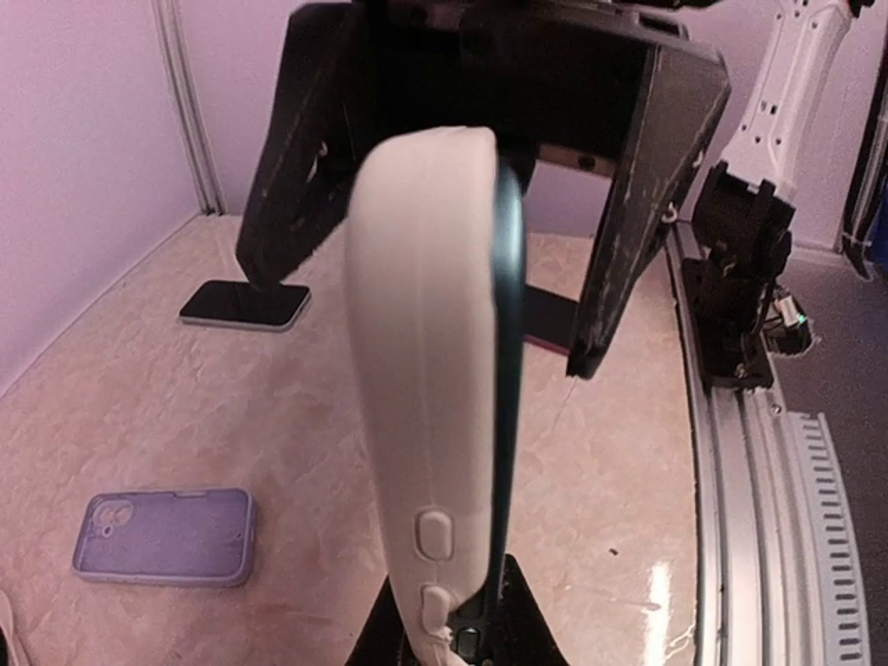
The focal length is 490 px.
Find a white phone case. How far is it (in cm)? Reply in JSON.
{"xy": [423, 347], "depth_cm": 4.1}
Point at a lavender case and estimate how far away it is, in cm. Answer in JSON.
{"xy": [167, 537], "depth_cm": 29.3}
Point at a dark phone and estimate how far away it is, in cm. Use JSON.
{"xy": [550, 318], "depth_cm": 44.8}
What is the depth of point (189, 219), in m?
0.75
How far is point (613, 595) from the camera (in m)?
0.25
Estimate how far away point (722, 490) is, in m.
0.30
